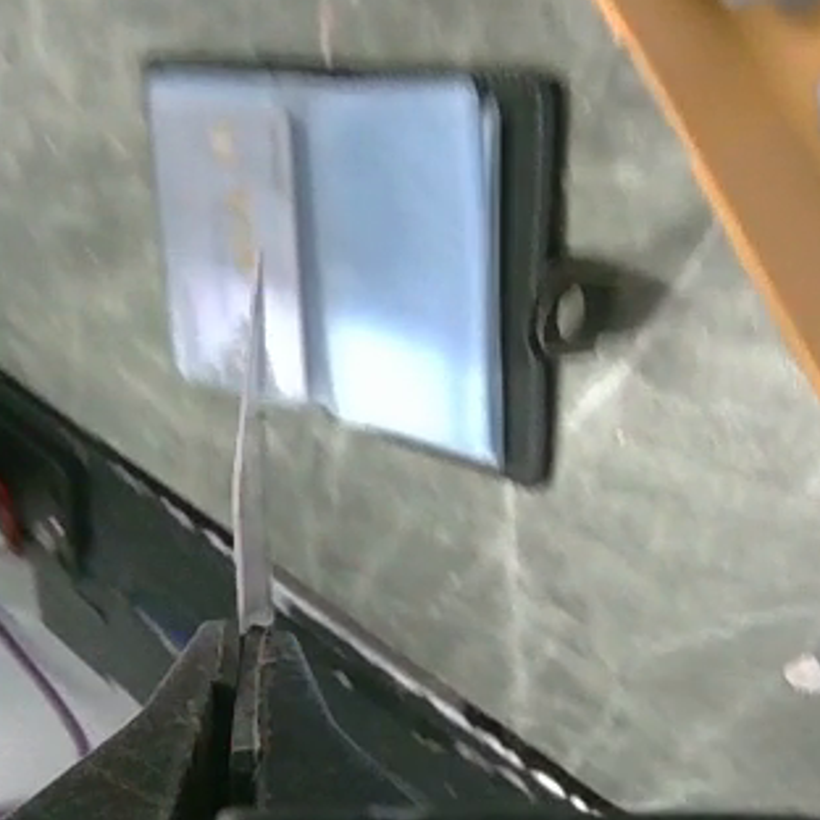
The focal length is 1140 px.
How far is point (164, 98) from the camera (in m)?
0.35
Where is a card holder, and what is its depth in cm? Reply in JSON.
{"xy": [379, 182], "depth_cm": 29.6}
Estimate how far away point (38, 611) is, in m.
0.59
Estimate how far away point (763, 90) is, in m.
0.21
